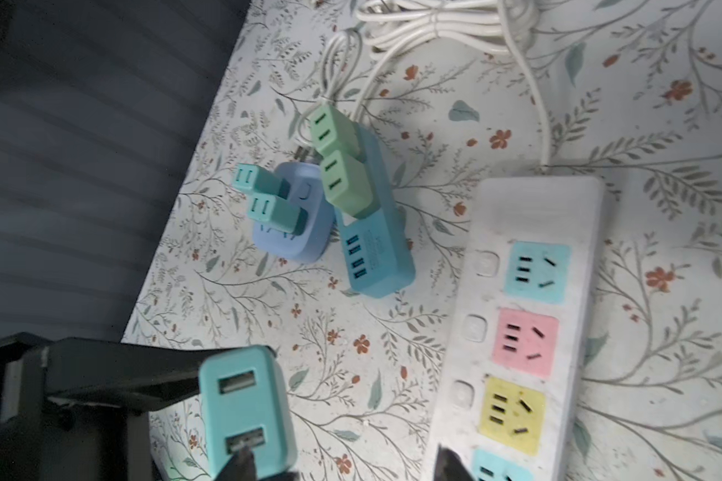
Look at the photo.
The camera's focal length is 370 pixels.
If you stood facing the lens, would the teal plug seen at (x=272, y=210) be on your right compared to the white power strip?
Yes
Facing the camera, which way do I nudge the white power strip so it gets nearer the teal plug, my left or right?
Right
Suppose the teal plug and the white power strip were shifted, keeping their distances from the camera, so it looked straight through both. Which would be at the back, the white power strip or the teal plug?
The teal plug
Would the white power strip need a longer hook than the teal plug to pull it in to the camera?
No
